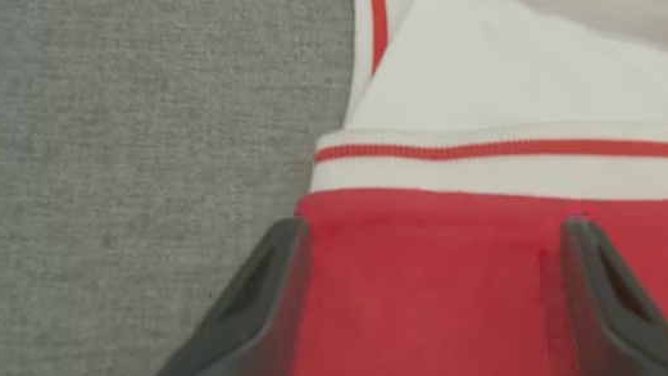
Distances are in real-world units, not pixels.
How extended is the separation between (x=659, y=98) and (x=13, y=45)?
0.146 m

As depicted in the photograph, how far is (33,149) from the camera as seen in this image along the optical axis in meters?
0.131

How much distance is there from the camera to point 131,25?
5.91 inches

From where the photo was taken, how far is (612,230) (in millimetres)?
119

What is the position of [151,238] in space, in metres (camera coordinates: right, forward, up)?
(-0.033, 0.122, -0.009)

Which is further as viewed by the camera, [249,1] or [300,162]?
[249,1]

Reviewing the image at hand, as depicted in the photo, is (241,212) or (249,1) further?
(249,1)

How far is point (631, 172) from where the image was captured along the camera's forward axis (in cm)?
12.7

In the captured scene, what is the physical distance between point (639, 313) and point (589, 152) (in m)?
0.056

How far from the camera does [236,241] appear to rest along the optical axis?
12.2 cm

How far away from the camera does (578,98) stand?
0.138 metres

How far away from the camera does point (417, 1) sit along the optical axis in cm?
15.0

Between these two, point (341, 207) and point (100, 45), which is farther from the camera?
point (100, 45)

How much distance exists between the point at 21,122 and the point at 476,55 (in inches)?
3.83

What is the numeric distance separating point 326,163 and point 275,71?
0.103ft

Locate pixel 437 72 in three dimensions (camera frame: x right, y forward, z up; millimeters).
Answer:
(24, 140, 26)

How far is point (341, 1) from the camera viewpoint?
0.522 feet

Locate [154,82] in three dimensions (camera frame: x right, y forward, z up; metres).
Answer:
(-0.038, 0.141, 0.023)

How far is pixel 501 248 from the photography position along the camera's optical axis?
4.64 inches

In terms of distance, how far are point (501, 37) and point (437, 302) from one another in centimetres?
6.9

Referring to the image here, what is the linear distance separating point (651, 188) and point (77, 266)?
113 mm
